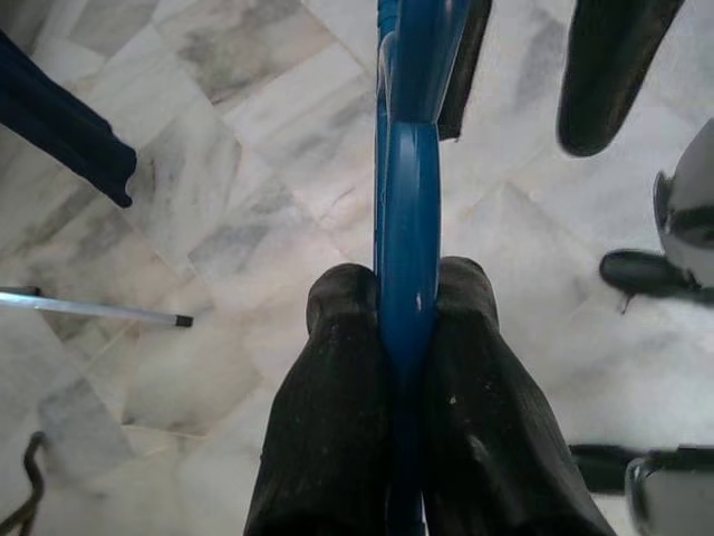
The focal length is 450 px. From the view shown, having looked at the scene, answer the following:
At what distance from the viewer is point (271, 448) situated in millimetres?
60

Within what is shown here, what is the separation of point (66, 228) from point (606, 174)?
114.5 cm

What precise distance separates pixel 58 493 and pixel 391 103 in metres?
1.137

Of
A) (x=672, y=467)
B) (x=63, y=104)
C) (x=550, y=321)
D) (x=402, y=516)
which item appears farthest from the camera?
(x=63, y=104)

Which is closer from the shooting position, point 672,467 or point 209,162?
point 672,467

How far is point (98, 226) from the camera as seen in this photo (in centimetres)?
101.6

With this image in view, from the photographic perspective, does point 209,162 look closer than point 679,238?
No

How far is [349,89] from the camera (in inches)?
35.94

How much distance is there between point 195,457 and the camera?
0.837 meters

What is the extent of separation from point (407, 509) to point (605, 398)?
703mm

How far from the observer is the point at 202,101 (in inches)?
39.80

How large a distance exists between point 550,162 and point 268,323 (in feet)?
1.902

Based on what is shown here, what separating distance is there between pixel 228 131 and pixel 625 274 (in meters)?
0.809

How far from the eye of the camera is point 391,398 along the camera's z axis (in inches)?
2.54

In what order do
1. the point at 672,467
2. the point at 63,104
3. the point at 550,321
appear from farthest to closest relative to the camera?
the point at 63,104 > the point at 550,321 > the point at 672,467

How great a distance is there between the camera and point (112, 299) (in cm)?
96.0

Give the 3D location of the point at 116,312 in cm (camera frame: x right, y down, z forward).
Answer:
(-45.4, 7.8, 81.8)

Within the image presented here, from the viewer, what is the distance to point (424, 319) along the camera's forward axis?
72 millimetres

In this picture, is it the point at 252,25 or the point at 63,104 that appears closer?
the point at 63,104

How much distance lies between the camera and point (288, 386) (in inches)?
2.61

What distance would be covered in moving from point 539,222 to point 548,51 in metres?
0.330

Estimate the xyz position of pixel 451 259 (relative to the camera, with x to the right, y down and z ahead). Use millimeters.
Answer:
(20, -2, 100)

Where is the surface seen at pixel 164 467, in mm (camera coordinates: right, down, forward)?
(-380, 377, 849)
